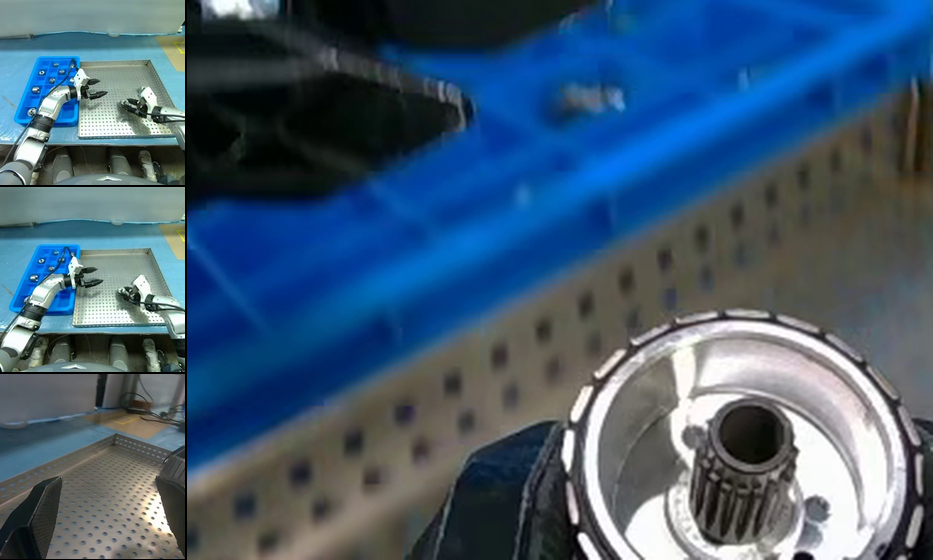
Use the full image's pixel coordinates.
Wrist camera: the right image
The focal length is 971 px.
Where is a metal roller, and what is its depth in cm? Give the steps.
Pixel: (743, 500)
Edges: (572, 516), (920, 480)
Size in pixels = √((920 − 572)² + (516 − 480)²) = 350 px
Physical size ≈ 3.1 cm
Distance = focal length × physical size / size in pixels = 971 × 3.1 / 350 = 8.6 cm
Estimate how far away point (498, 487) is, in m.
0.08
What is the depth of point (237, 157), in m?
0.14
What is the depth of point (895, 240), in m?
0.30
